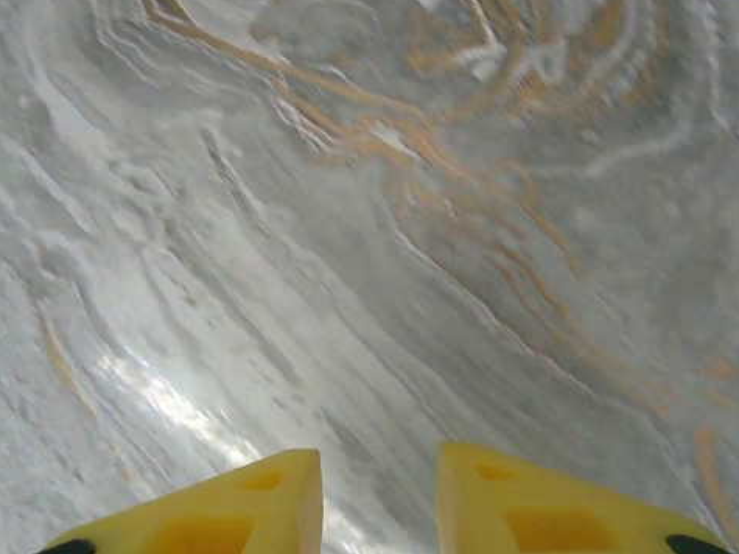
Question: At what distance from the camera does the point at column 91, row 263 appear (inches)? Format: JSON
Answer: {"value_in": 5.2}

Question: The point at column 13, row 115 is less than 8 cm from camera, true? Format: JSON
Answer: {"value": false}

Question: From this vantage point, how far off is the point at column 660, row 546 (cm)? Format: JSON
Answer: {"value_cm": 6.3}

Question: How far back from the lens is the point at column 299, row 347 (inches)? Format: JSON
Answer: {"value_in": 4.8}

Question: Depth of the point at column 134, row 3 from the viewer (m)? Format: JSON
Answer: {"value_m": 0.128}

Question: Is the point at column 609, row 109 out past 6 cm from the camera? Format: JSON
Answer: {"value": true}

